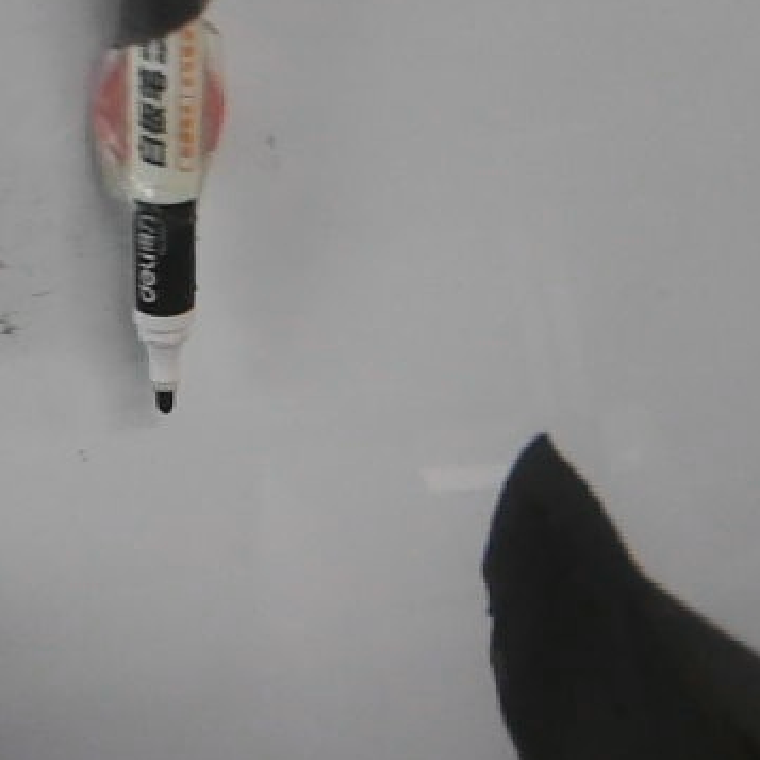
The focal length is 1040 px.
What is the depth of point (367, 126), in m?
0.257
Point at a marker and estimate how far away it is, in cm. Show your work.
Location: (158, 96)
Edges: (96, 140), (216, 140)
Apparent size = 216 - 96 = 120 px
Real size ~ 2.8 cm
Depth = focal length * real size / apparent size = 1040 * 2.8 / 120 = 24.3 cm
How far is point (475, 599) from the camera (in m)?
0.327
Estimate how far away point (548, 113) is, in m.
0.261
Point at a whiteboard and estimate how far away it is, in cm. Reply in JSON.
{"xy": [565, 171], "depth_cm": 26.8}
